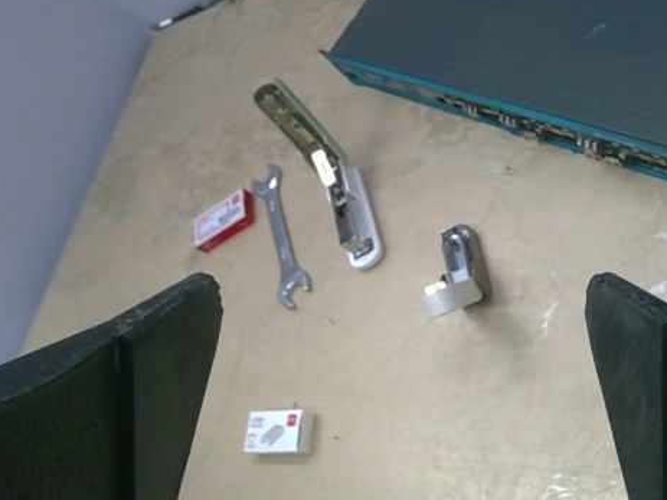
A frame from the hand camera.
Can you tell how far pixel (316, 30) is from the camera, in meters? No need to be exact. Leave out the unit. 0.70
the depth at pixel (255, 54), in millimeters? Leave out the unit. 767
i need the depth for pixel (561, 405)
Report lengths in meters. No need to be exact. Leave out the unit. 0.37
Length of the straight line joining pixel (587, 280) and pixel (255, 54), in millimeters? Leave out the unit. 525
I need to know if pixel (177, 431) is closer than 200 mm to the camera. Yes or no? yes
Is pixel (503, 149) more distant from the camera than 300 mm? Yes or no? yes
